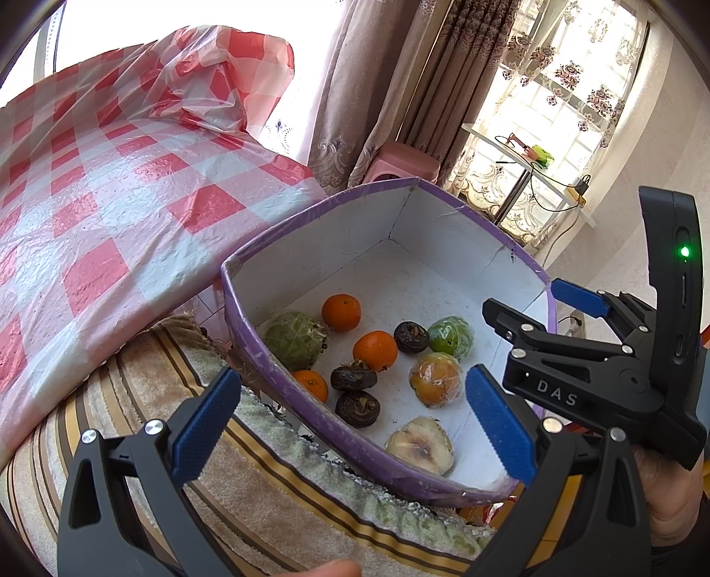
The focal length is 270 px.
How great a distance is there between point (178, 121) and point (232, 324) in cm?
39.0

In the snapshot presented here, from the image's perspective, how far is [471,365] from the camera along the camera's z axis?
0.316 m

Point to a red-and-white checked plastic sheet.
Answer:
[111, 190]

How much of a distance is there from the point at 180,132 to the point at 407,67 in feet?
2.750

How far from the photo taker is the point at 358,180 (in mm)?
1147

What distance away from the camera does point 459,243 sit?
0.369 metres

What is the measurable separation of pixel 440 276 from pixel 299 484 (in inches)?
14.01

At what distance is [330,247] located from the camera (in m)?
0.301

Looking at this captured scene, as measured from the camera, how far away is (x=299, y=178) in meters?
0.262

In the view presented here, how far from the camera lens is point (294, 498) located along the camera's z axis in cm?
10.1

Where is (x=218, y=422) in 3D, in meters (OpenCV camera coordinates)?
(-0.049, 0.048, 0.084)

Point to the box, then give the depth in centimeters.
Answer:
(313,212), 23.4 centimeters

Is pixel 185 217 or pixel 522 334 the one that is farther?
pixel 185 217

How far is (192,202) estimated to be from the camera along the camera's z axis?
0.665ft

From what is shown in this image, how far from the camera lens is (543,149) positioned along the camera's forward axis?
1.081 meters

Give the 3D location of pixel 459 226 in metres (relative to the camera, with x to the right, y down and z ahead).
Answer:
(0.149, -0.092, 0.357)

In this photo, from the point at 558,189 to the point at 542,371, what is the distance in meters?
1.093

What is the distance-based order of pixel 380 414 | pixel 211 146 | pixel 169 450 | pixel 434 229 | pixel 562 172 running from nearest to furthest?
pixel 169 450
pixel 380 414
pixel 211 146
pixel 434 229
pixel 562 172

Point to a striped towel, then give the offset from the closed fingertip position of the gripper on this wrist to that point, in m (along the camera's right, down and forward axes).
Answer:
(283, 484), offset (-0.033, 0.057, -0.026)

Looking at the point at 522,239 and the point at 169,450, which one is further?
the point at 522,239
